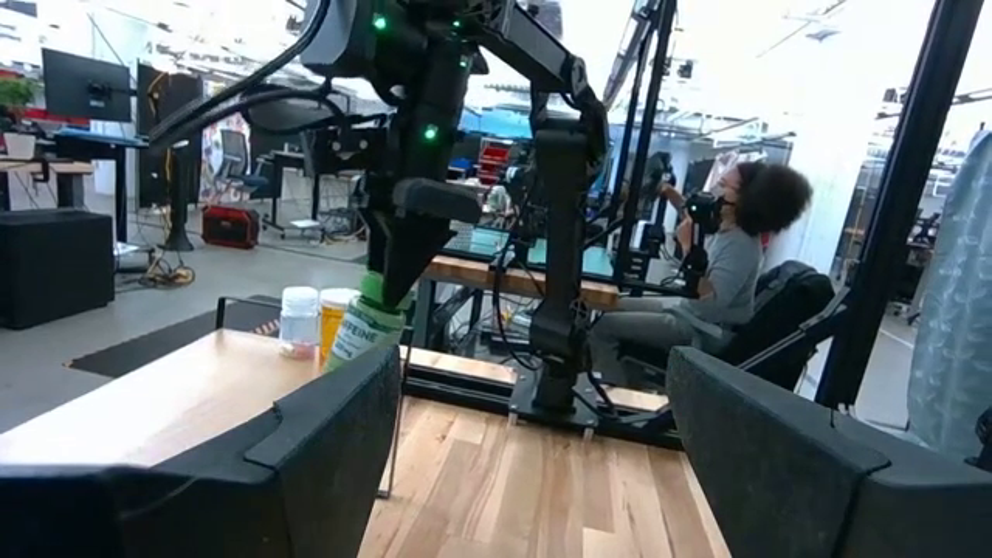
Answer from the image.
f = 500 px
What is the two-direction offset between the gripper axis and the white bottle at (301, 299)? Left: 204mm; down: 126mm.
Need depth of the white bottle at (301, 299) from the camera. 486mm.
